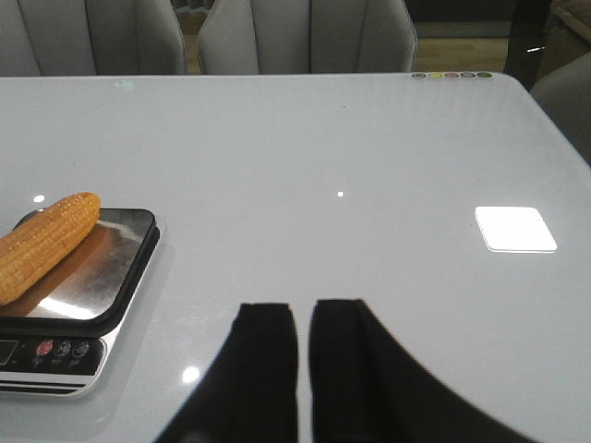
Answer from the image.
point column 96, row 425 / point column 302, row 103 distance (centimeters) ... 56.7
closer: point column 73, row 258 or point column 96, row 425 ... point column 96, row 425
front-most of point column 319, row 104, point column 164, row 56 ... point column 319, row 104
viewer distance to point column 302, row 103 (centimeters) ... 76.4
